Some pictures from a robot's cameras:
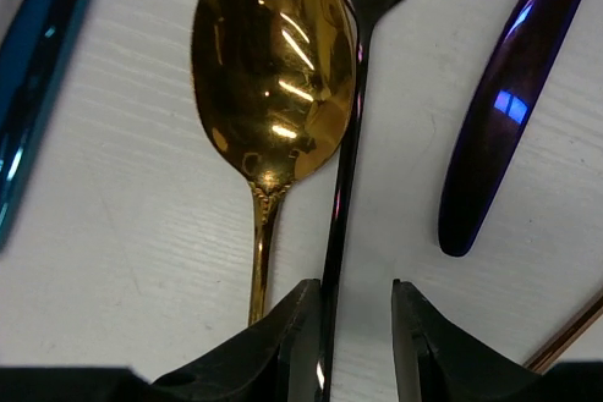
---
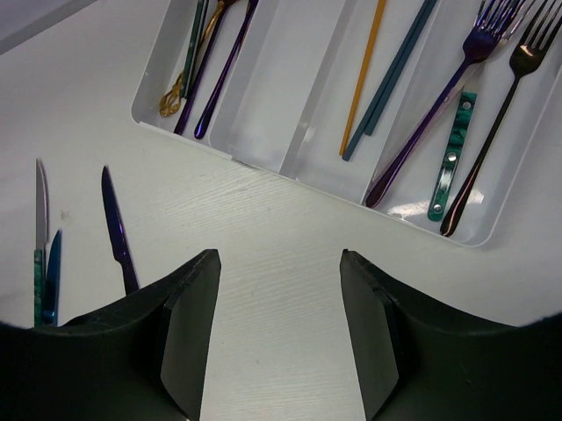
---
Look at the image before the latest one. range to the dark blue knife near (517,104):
132 mm
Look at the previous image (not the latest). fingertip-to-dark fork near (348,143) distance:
45 mm
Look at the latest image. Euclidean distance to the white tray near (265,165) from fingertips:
219 mm
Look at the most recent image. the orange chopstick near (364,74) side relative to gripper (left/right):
right
